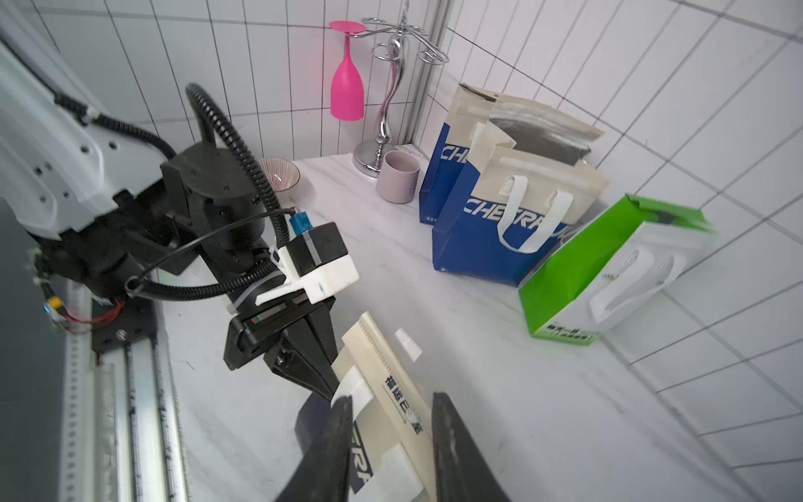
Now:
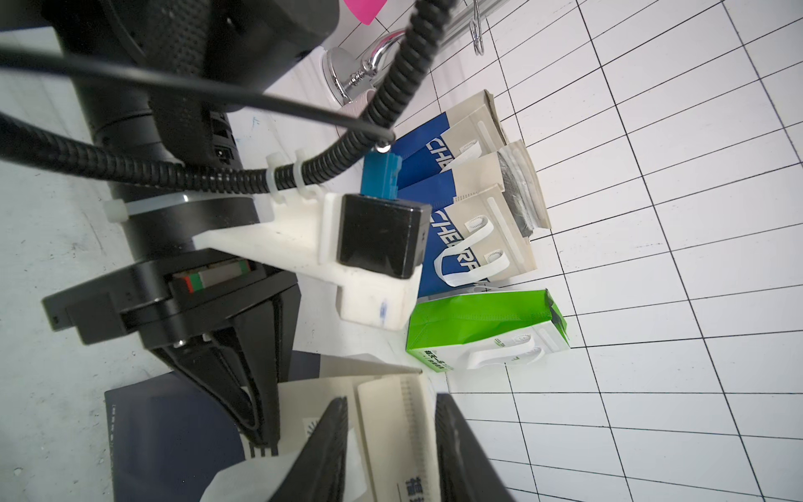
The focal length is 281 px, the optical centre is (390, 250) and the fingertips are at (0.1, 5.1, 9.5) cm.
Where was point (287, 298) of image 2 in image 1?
[314, 315]
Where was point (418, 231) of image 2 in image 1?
[322, 237]
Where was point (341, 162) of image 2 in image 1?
[276, 232]
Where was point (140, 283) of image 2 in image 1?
[234, 327]
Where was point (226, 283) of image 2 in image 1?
[273, 315]
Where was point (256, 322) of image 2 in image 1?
[300, 332]
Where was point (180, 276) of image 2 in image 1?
[250, 319]
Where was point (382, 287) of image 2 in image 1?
[314, 276]
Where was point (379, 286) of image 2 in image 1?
[313, 276]
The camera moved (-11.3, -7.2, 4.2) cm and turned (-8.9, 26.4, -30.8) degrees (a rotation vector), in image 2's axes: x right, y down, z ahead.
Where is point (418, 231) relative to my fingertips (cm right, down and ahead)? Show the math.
Match in image 1: (322, 237)
Lens distortion: small
With the camera's turn undone = (322, 237) rotated by (8.9, -26.4, 30.8) degrees = (194, 101)
Disparity in x = 194 - 418 = -224 px
Pixels from centre = 194 - 390 = -196 px
Depth = (focal length · move right - pixels from centre · move ahead) / disparity = (281 · (-11.3) - (-196) · 4.2) / (-224) = (-3175.3 - (-823.2)) / (-224) = -2352.1 / (-224) = 10.5 cm
Right of the camera = (x - centre x) · depth / focal length = (418 - 390) · 10.5 / 281 = 1.0 cm
Down from the camera = (y - centre y) · depth / focal length = (231 - 250) · 10.5 / 281 = -0.7 cm
From the fingertips = (right, down, depth) - fingertips = (1.0, -0.7, 10.5) - (0.1, 5.1, 9.5) = (0.9, -5.8, 1.0) cm
Is that point where the fingertips would close? no
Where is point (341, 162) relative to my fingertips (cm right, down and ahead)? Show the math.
Match in image 1: (276, 232)
Lens distortion: small
With the camera's turn undone = (276, 232) rotated by (8.9, -26.4, 30.8) degrees = (126, 48)
Disparity in x = 126 - 341 = -215 px
Pixels from centre = 126 - 390 = -264 px
Depth = (focal length · move right - pixels from centre · move ahead) / disparity = (281 · (-11.3) - (-264) · 4.2) / (-215) = (-3175.3 - (-1108.8)) / (-215) = -2066.5 / (-215) = 9.6 cm
Right of the camera ≈ -1.7 cm
Down from the camera ≈ -2.8 cm
From the fingertips = (right, down, depth) - fingertips = (-1.7, -2.8, 9.6) - (0.1, 5.1, 9.5) = (-1.8, -7.9, 0.1) cm
Is that point where the fingertips would close? no
